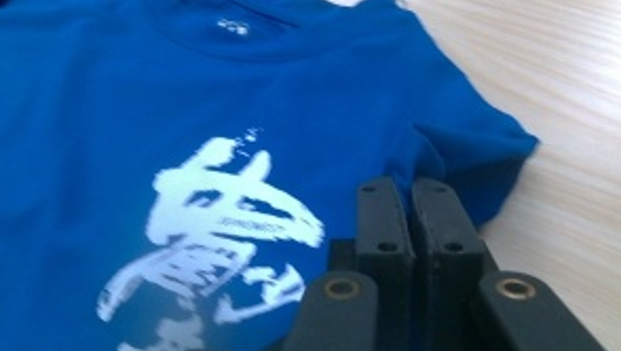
the point at (271, 168) z distance from camera ... 0.170 metres
range to the point at (317, 134) ... 0.175 metres
closer to viewer the point at (121, 206) vs the point at (134, 309) ... the point at (134, 309)
the point at (5, 37) or the point at (68, 127) in front ... the point at (68, 127)
estimated depth of the point at (159, 290) ... 0.147 metres
